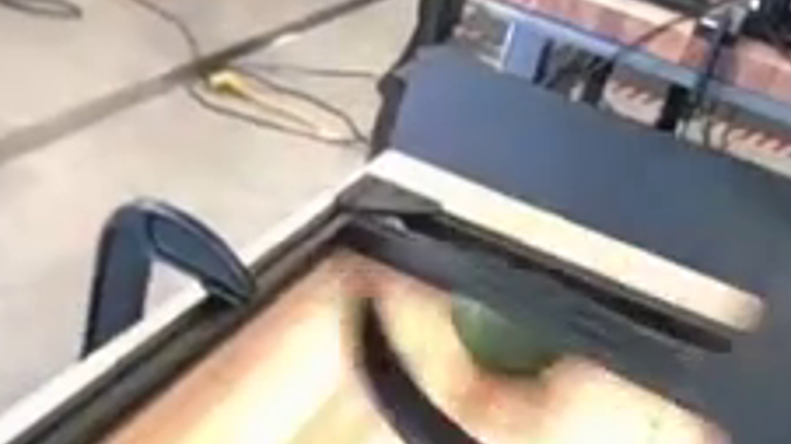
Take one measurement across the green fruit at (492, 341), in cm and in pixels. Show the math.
Actual size ≈ 6.2 cm
Edge pixels: (451, 320), (548, 369)
Size in pixels = sqrt((548 - 451)^2 + (369 - 320)^2) = 109 px
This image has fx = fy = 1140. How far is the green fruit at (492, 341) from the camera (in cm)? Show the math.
Depth = focal length * actual size / size in pixels = 1140 * 6.2 / 109 = 64.8 cm
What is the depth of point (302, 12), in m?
4.23
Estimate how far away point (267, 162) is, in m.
2.99
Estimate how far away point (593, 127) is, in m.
1.66
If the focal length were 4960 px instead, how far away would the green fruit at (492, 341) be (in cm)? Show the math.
Depth = focal length * actual size / size in pixels = 4960 * 6.2 / 109 = 282.1 cm
